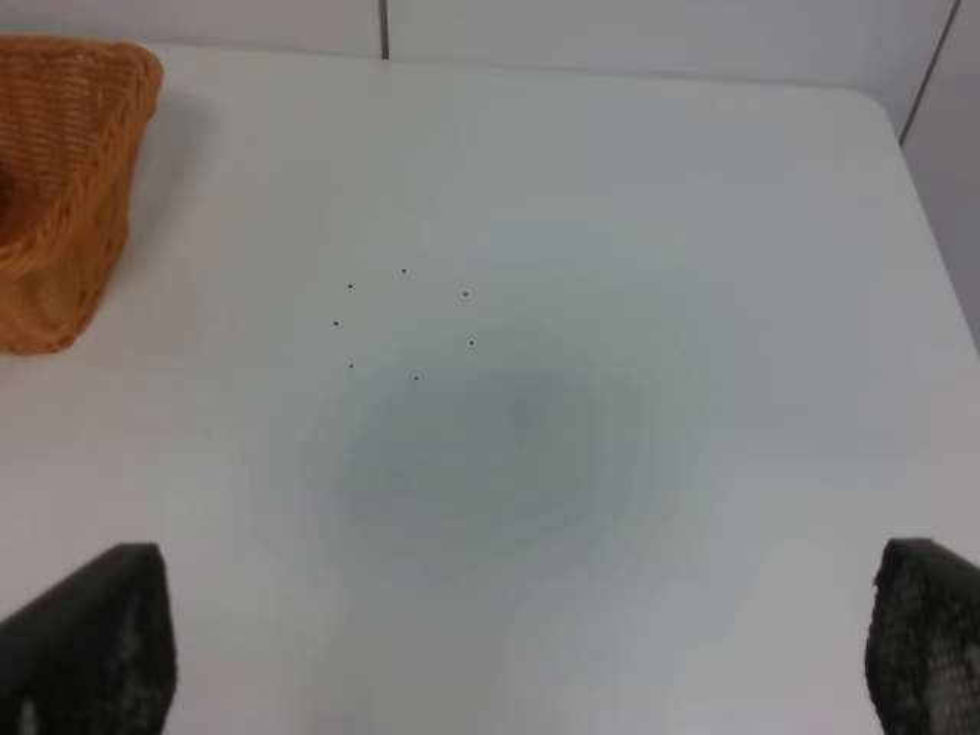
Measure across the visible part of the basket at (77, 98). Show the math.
Physical span ≈ 16.6 cm
Edges: (81, 40), (81, 333)
Span in the image = 333 − 40 = 293 px
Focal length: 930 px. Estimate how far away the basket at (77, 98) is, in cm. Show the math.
Depth = focal length × physical span ÷ span in the image = 930 × 16.6 ÷ 293 = 52.7 cm
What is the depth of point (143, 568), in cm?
10.5
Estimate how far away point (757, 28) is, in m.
0.678
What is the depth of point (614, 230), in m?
0.588
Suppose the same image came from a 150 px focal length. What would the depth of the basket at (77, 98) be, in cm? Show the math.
Depth = focal length × physical span ÷ span in the image = 150 × 16.6 ÷ 293 = 8.5 cm
